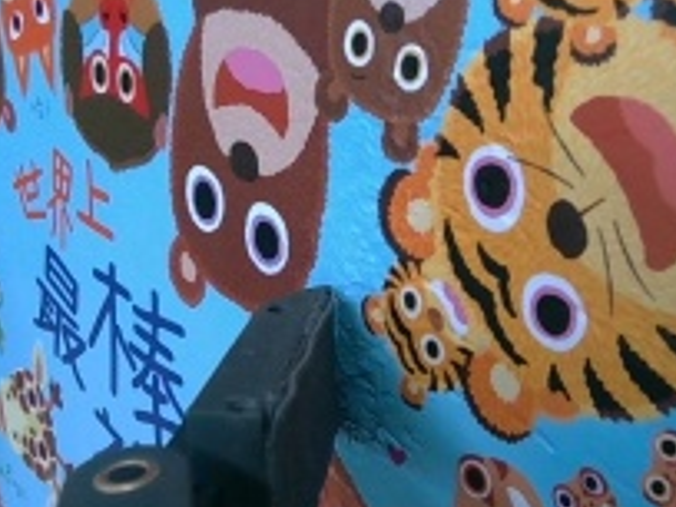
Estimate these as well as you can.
Q1. Find the distance between pixel x=289, y=270 and the camera.
A1. Roughly 4.0 inches

Q2. Estimate depth: pixel x=651, y=482.
A2. Roughly 2.6 inches

Q3. Where along the depth axis is pixel x=84, y=193, counting from the camera?
A3. Roughly 6.3 inches

Q4. How far from the camera would you say pixel x=31, y=336 is?
A4. Roughly 7.8 inches

Q5. How much greater is the camera distance to pixel x=200, y=220 than to pixel x=588, y=57?
A5. Roughly 2.1 inches

Q6. what is distance between pixel x=31, y=336 and pixel x=289, y=270
A6. Roughly 4.7 inches

Q7. What's the camera's distance to pixel x=631, y=74?
A7. Roughly 2.5 inches

Q8. Checking: how far is pixel x=631, y=74 from pixel x=200, y=220?
A8. Roughly 3.0 inches

